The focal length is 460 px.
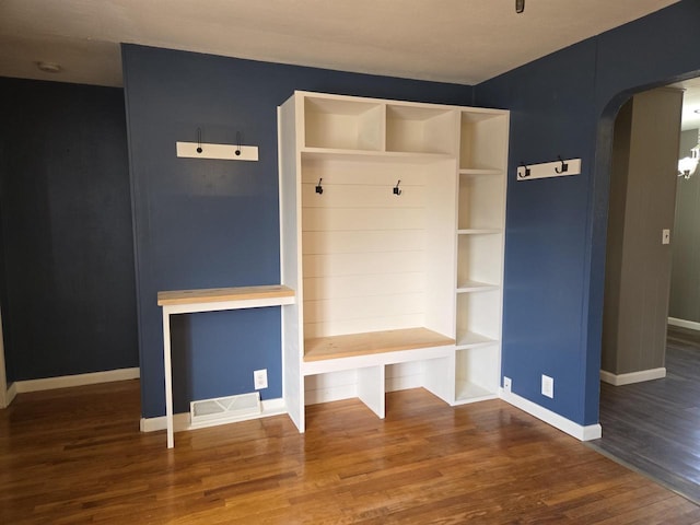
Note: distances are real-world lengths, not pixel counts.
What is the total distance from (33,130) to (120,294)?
1420 mm

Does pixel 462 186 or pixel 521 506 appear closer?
pixel 521 506

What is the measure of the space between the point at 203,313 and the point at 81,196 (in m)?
1.60

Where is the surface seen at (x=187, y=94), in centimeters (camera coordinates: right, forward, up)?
(-103, 295, 107)

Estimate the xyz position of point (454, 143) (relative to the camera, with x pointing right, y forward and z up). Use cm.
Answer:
(73, 323, 83)

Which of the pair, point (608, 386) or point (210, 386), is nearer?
point (210, 386)

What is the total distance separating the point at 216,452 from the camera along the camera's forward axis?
8.98 ft

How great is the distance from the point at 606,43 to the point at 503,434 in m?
2.41

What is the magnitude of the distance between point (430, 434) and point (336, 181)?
71.8 inches

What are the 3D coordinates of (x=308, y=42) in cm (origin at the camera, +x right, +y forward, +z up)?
(-24, 277, 131)

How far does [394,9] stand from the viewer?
7.64ft

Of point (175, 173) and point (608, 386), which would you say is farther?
point (608, 386)

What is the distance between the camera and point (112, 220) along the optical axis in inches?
151

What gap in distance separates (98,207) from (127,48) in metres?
1.47

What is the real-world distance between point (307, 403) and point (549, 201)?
86.7 inches

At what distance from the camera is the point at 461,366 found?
3797mm

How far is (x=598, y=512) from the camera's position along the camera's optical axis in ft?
7.20

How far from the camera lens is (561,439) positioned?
9.52 ft

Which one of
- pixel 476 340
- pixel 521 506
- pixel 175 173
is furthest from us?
pixel 476 340

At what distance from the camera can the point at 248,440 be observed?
2.88 meters

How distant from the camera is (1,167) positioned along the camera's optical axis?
11.5ft

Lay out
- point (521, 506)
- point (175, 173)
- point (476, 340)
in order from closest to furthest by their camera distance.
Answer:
point (521, 506), point (175, 173), point (476, 340)

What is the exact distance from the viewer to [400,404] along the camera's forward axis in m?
3.46
